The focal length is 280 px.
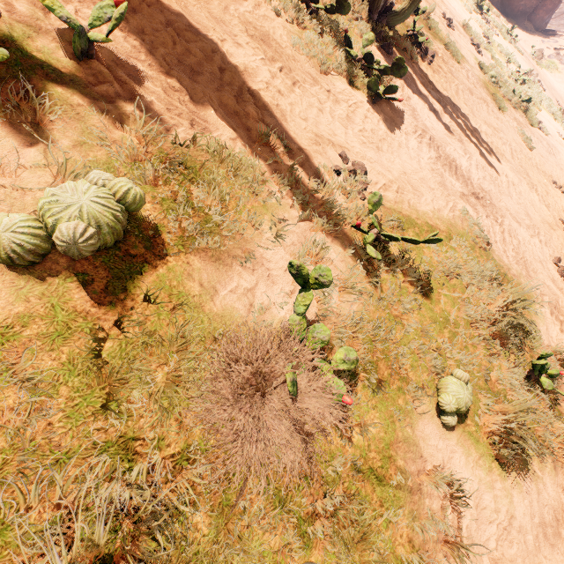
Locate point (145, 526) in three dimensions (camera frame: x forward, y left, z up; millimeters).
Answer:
(1106, 534, -959)

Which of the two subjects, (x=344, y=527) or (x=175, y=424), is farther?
(x=344, y=527)

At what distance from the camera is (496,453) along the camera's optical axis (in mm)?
2412

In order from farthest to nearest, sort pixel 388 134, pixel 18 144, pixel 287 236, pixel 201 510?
pixel 388 134 > pixel 287 236 > pixel 18 144 > pixel 201 510

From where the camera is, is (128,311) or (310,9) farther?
(310,9)

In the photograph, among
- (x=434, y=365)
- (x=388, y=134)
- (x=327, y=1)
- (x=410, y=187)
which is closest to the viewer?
(x=434, y=365)

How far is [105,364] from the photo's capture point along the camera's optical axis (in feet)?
4.23

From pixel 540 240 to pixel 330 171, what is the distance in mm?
4907

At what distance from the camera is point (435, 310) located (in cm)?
287

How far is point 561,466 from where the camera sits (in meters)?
2.86

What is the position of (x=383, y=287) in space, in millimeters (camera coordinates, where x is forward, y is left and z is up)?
(2654, -958, -54)

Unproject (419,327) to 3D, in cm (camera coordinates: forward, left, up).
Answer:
(266, -130, -43)

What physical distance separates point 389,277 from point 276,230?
1.22 meters

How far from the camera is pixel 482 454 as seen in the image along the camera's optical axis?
239cm

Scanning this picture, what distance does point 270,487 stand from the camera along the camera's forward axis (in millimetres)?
1392

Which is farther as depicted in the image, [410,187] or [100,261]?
[410,187]

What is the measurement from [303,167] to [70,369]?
2.44 m

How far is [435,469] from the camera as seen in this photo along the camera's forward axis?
2.09 meters

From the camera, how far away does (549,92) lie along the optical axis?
15.3m

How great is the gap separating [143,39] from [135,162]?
1.39 meters

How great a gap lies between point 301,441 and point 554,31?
112 feet

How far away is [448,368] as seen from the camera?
2.54m

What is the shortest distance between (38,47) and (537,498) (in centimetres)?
518
